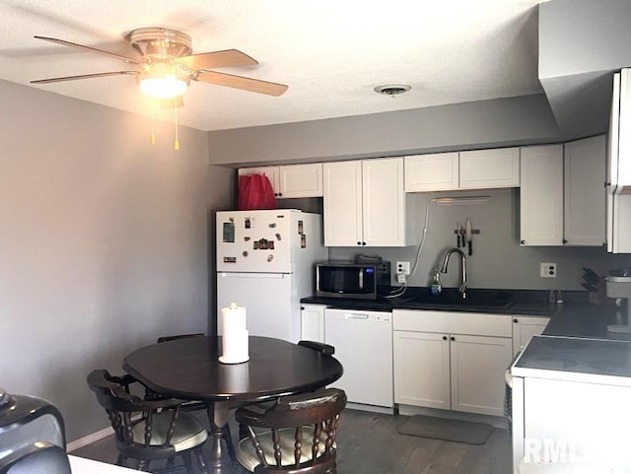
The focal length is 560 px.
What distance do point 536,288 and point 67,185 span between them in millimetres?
3330

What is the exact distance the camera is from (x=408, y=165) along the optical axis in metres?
4.20

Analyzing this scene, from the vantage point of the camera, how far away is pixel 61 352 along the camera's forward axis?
345 centimetres

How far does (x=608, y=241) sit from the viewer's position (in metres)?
2.83

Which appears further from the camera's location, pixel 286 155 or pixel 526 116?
pixel 286 155

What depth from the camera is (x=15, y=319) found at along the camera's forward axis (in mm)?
3180

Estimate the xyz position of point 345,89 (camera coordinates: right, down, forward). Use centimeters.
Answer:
(18, -89, 337)

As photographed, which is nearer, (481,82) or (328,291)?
(481,82)

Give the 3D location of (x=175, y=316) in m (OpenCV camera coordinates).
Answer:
(-1.09, 0.63, 4.39)

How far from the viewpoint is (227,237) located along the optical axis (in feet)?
14.9

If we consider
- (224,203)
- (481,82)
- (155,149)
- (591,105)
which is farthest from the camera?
(224,203)

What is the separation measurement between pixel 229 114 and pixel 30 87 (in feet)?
4.32

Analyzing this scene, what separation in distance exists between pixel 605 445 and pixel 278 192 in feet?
10.9

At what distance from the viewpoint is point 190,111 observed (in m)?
3.98

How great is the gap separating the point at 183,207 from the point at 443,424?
100 inches

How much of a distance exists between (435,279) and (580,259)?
106 cm

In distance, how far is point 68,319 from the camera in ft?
11.4

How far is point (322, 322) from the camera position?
4.39m

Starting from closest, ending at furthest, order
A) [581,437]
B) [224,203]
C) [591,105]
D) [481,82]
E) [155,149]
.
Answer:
[581,437] → [591,105] → [481,82] → [155,149] → [224,203]

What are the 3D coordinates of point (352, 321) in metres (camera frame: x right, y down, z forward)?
(0.28, 0.65, 4.27)

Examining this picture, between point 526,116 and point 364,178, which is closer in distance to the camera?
point 526,116

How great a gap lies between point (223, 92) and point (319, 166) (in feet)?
4.20

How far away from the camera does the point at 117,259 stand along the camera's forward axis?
12.6ft
